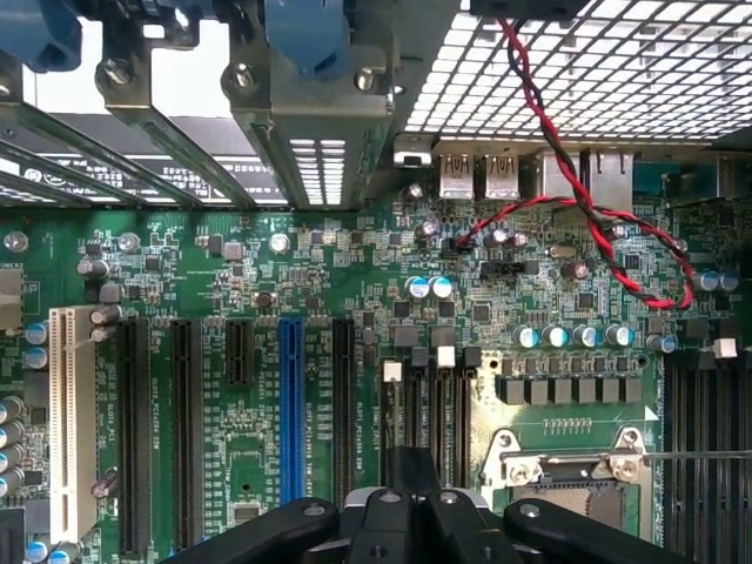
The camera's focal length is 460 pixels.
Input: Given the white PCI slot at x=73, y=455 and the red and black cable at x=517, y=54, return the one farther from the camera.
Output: The white PCI slot is farther.
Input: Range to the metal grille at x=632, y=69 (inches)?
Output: The camera is 4.3 inches from the metal grille at x=632, y=69.
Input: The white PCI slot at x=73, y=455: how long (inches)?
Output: Looks like 3.4 inches.
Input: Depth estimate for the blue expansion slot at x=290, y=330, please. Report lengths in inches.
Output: Somewhere near 7.1 inches.
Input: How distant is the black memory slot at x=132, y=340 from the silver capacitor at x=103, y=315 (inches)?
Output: Roughly 0.5 inches.
